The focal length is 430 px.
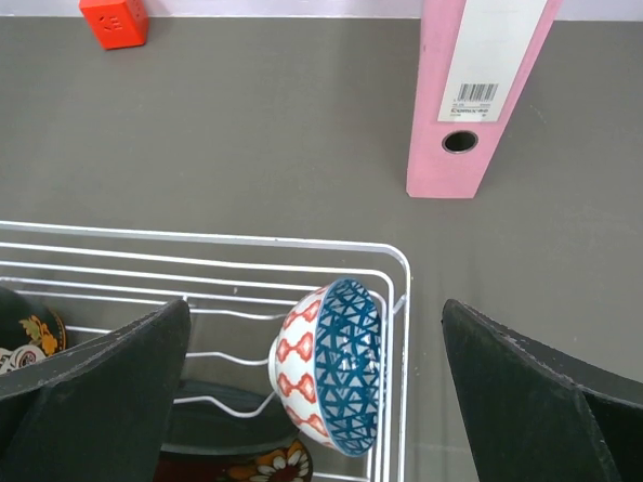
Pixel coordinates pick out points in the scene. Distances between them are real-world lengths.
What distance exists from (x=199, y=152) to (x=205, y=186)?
0.164 ft

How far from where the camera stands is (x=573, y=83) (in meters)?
0.499

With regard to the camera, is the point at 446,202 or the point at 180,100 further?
the point at 180,100

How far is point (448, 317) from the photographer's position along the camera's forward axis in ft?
0.465

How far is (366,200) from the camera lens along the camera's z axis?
443 mm

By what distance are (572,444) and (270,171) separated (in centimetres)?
42.4

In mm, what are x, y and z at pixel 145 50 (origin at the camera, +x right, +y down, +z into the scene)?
(-238, -258, 577)

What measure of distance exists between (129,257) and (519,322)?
38.0cm

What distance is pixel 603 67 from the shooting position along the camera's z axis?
508mm

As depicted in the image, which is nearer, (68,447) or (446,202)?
(68,447)

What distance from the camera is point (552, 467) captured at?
0.078 meters

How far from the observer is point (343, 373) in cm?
30.1

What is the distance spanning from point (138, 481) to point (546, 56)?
60.2 centimetres

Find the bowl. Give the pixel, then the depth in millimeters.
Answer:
[331,366], 300 millimeters

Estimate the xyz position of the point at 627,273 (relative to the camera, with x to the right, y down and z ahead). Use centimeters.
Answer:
(28.5, 3.0, 38.8)

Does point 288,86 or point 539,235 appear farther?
point 288,86

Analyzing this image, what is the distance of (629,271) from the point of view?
388mm

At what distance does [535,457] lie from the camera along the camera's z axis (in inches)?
3.30
